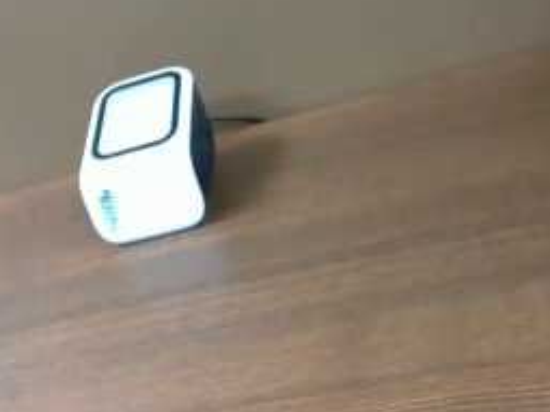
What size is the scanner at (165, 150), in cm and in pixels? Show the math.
Real size ≈ 10.2 cm
Edges: (80, 172), (212, 139)
Size in pixels = √((212 − 80)² + (172 − 139)²) = 136 px
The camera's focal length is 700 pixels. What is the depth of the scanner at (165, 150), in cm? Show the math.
Distance = focal length × real size / size in pixels = 700 × 10.2 / 136 = 52.5 cm
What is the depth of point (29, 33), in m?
0.624
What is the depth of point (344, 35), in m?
0.610
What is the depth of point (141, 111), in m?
0.548
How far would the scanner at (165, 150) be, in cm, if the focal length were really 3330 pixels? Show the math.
Distance = focal length × real size / size in pixels = 3330 × 10.2 / 136 = 249.8 cm
